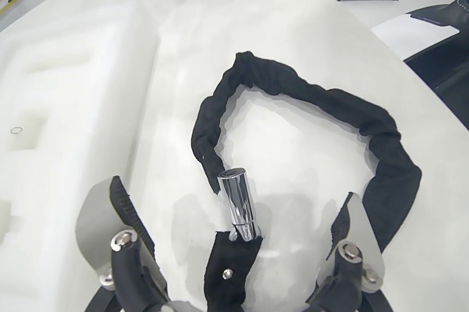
The real-world width of the chrome cylinder at column 233, row 181 is close to 17mm.
The length of the chrome cylinder at column 233, row 181 is about 50mm.
From the viewpoint of this photo, the chrome cylinder at column 233, row 181 is 122mm away.
